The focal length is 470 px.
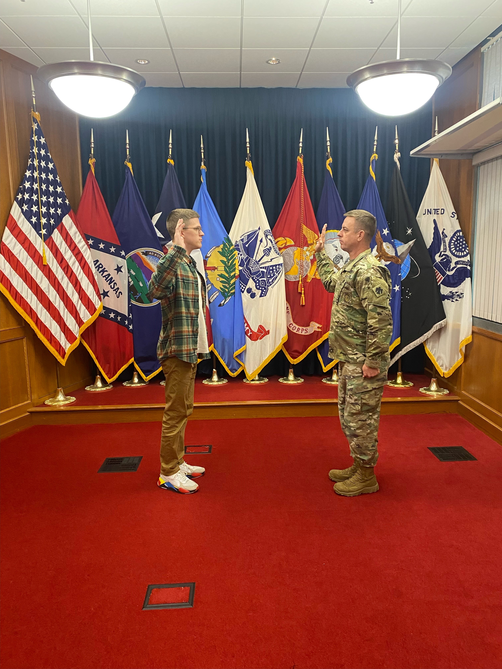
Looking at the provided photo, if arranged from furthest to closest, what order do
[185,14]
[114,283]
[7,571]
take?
[114,283] → [185,14] → [7,571]

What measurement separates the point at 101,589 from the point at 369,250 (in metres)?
2.21

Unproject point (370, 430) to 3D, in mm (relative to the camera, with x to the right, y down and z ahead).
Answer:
(688, 555, 2721)

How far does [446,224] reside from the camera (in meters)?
4.30

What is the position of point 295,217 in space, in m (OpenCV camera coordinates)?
(0.44, -1.16, 4.69)

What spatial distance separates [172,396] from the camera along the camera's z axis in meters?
2.76

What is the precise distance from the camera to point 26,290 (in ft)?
12.9

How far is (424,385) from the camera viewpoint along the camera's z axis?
15.4 ft

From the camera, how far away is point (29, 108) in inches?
160

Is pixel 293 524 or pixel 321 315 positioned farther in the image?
pixel 321 315

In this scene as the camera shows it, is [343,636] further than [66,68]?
No

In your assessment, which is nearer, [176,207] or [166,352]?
[166,352]

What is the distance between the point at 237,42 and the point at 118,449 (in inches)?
131

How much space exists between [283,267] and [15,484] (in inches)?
116

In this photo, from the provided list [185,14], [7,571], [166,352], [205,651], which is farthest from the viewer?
[185,14]

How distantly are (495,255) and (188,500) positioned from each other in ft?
9.89

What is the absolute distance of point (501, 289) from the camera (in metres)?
3.73

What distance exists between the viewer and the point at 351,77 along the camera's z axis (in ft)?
8.45

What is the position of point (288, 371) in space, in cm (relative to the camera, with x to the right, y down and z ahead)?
(40, 40, 509)

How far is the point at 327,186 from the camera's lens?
185 inches

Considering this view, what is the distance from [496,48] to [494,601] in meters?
3.81

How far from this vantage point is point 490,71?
12.2ft

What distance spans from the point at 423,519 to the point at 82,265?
136 inches
